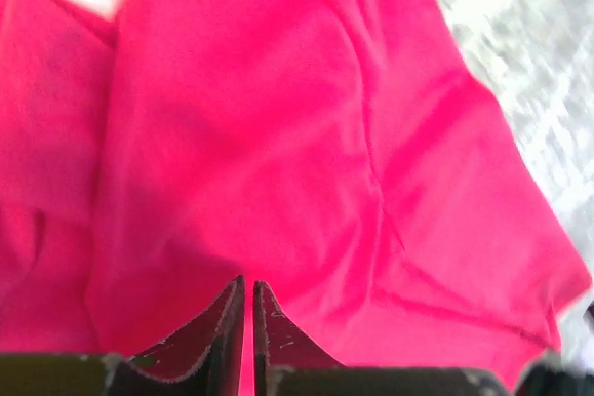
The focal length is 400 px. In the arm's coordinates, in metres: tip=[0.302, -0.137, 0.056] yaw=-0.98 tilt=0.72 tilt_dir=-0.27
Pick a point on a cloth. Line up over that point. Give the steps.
Cloth: pixel (308, 144)
Where the gripper would land: (218, 263)
Error right in the image ≈ 0.044 m
Error up in the image ≈ 0.045 m
Image right, in the arm's axes = (cos(yaw), sin(yaw)) = (cos(-0.98), sin(-0.98)) = (0.557, -0.830)
Image up, in the arm's axes = (-sin(yaw), cos(yaw)) = (0.830, 0.557)
Move = error right × image right + error up × image up = 0.044 × (0.557, -0.830) + 0.045 × (0.830, 0.557) = (0.062, -0.011) m
New position = tip + move = (0.302, -0.137) + (0.062, -0.011) = (0.364, -0.148) m
Length of the move = √(0.062² + (-0.011)²) = 0.063 m
Lined up before the move (within 0.02 m)? 0.063 ≥ 0.02, so no
